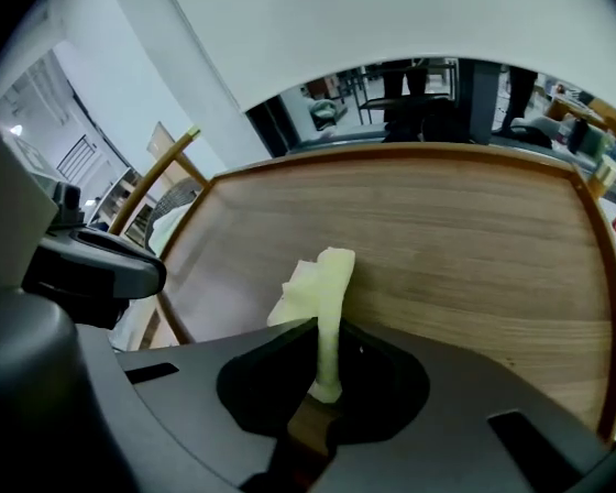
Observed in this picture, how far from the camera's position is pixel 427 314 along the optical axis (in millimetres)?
84

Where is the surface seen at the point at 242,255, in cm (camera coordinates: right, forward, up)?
(-7.7, 19.3, -1.1)

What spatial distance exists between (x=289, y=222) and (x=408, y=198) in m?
0.122

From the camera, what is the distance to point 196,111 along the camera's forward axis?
479 millimetres

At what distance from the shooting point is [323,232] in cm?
15.3

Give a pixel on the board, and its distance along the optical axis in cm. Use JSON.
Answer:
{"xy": [463, 245], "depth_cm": 8.8}

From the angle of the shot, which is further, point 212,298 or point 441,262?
point 212,298

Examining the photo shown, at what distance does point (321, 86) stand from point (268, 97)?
3036 millimetres

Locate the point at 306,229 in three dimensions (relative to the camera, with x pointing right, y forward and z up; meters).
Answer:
(-0.002, 0.166, 0.017)

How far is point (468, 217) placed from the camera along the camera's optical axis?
0.094 meters

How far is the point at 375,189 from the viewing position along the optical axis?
0.489ft

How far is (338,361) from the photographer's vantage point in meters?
0.093

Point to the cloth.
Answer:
(322, 289)

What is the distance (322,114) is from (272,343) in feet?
4.975

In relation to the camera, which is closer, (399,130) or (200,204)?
(200,204)

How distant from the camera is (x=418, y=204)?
0.395 feet

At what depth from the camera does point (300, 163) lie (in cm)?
22.9

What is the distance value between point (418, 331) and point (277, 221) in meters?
0.170
